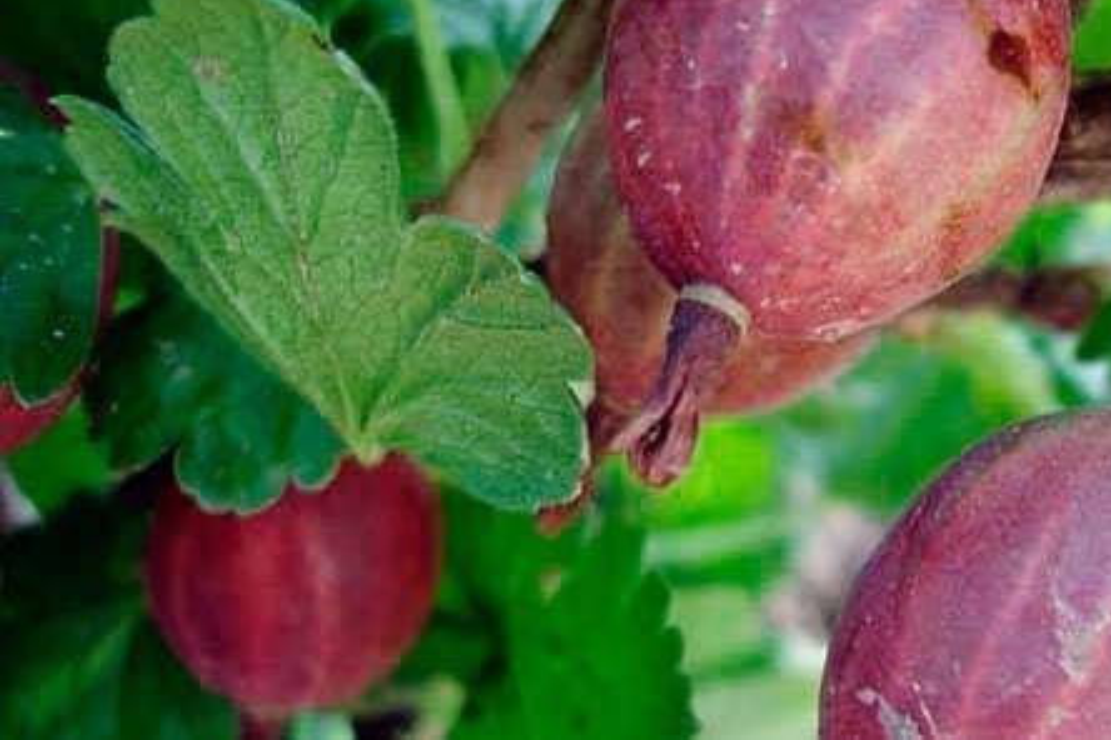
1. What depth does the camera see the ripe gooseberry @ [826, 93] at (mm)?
147
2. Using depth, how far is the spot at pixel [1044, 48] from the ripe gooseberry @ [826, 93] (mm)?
11
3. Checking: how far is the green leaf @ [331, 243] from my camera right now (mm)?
163
